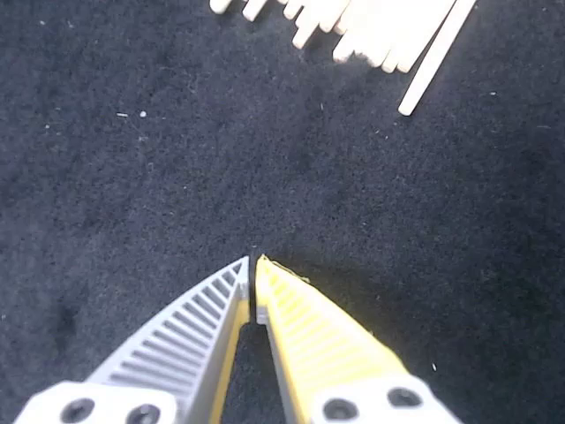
Relative to the camera, is the spot at (x=531, y=256) farther off than the spot at (x=365, y=407)? -> Yes.
At what distance from the camera does the spot at (x=369, y=253) appear? -> 137 millimetres.
Give me the depth of the spot at (x=113, y=296). -> 138 millimetres.
